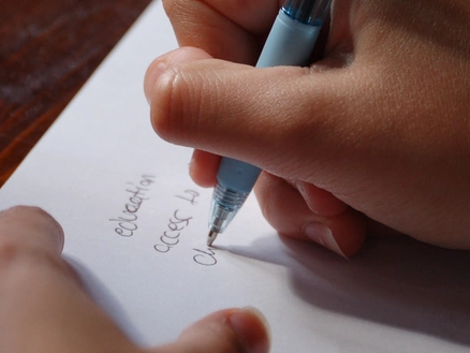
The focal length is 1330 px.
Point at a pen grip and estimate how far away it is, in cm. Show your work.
Position in the image: (273, 55)
Edge pixels: (231, 190), (296, 20)
Size in the image = sqrt((296 - 231)**2 + (190 - 20)**2) = 182 px
Real size ~ 4.0 cm
Depth = focal length * real size / size in the image = 1330 * 4.0 / 182 = 29.2 cm
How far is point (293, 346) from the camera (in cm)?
28.1
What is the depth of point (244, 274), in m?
0.298
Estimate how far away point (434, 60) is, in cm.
28.6
